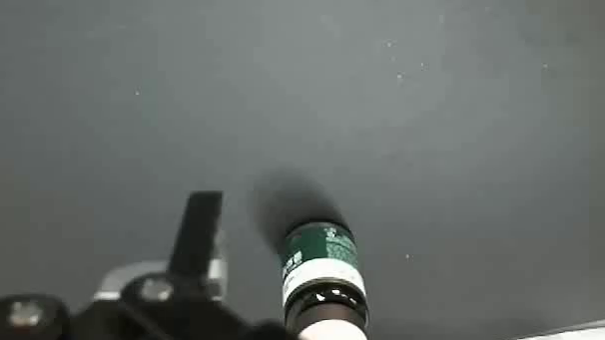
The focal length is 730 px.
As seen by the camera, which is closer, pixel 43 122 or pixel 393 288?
pixel 43 122

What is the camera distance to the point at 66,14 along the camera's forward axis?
1.650ft

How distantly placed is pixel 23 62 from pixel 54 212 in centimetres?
13.4

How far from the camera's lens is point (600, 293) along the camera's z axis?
68.0 centimetres

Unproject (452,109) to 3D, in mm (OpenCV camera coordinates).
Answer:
(116, -47, 566)

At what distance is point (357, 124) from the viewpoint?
56.7 centimetres

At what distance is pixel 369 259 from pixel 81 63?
293 mm

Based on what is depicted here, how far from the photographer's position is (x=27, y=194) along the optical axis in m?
0.582

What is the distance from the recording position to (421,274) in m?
0.654

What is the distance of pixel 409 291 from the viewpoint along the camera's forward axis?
665 mm

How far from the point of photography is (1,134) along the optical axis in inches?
21.71

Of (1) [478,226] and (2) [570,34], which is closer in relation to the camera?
(2) [570,34]

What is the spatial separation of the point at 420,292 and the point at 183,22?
0.325 m

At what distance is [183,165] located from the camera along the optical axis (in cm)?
57.7

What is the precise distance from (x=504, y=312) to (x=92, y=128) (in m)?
0.405

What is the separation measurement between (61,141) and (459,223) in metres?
0.332

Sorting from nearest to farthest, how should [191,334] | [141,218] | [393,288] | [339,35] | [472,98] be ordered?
[191,334] < [339,35] < [472,98] < [141,218] < [393,288]

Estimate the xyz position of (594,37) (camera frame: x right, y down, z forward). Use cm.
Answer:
(21.5, -9.8, 54.1)

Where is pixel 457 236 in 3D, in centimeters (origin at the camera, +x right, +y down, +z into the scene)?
(13.3, 5.7, 63.4)

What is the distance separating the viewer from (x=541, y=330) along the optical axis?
0.702 meters

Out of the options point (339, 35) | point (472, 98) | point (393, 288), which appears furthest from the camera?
point (393, 288)

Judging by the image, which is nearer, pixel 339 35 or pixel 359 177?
pixel 339 35

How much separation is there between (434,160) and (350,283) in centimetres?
12.2
